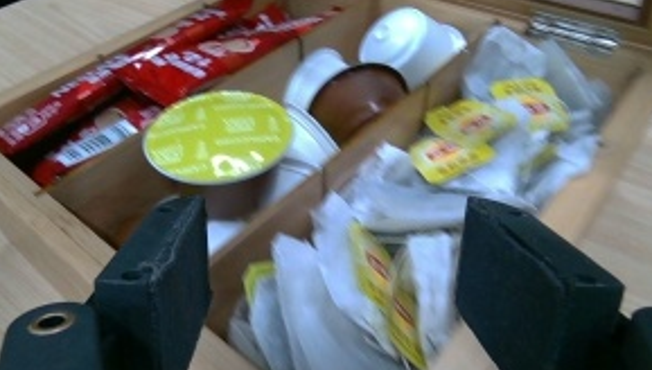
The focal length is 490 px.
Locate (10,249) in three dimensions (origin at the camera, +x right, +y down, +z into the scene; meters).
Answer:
(-0.164, 0.033, 0.242)

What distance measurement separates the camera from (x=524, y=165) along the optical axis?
18.8 centimetres

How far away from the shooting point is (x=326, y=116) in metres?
0.225

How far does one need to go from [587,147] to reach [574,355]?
0.122 m

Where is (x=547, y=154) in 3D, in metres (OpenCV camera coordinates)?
(0.085, -0.011, 0.195)

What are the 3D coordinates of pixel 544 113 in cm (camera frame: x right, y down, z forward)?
(9.5, -3.1, 22.3)

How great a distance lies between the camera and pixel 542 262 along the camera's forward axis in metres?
0.076

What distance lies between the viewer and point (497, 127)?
0.207m

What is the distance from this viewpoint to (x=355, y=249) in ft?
0.490

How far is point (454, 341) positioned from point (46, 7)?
49.3 centimetres

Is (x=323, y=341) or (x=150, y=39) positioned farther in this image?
(x=150, y=39)

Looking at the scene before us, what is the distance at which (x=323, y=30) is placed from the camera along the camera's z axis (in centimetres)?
25.4

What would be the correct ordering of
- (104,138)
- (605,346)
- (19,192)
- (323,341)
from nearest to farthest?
1. (605,346)
2. (323,341)
3. (19,192)
4. (104,138)

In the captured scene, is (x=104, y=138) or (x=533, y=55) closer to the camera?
(x=104, y=138)

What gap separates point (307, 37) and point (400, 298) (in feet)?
0.497

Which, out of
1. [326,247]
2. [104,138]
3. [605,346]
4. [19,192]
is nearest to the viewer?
[605,346]

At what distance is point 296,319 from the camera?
0.419ft

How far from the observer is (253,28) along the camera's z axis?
0.903 ft

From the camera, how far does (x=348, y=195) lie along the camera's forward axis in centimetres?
17.4

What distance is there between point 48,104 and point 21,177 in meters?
0.049

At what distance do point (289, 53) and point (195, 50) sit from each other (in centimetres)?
4.5

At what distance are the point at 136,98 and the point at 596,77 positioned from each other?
212mm
